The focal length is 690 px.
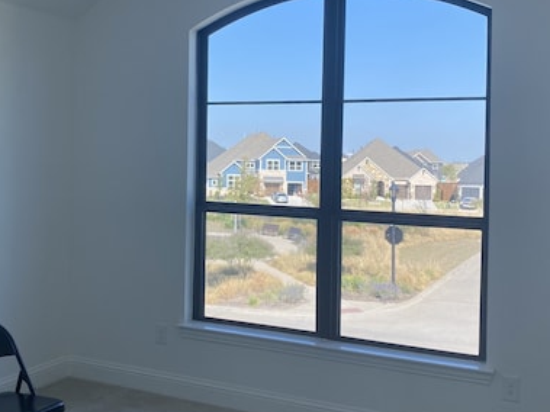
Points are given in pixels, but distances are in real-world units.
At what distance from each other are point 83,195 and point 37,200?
0.33 m

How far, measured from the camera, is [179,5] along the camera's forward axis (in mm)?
4128

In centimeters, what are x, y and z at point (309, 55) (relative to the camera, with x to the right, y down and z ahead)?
(20, -88, 399)

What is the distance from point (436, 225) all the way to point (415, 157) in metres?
0.38

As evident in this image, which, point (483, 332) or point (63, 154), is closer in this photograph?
point (483, 332)

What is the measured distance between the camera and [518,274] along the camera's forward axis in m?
3.50

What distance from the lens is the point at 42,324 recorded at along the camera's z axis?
4363mm

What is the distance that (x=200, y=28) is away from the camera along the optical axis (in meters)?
4.17

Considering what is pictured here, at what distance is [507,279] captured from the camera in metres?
3.52

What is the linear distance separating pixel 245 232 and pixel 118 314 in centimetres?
100

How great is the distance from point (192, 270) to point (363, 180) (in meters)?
1.21

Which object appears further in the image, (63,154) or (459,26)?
(63,154)

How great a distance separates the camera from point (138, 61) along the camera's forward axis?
14.0 ft

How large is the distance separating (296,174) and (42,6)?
1.87 metres

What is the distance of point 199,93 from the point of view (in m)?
4.24

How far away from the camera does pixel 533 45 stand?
3.40 meters

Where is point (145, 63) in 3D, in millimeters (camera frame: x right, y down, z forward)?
(-810, -896, 4239)

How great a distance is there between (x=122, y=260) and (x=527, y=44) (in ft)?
8.78

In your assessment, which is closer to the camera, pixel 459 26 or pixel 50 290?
pixel 459 26

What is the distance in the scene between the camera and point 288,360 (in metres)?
4.00

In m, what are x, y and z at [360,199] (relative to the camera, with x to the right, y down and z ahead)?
(0.48, -0.04, 3.93)
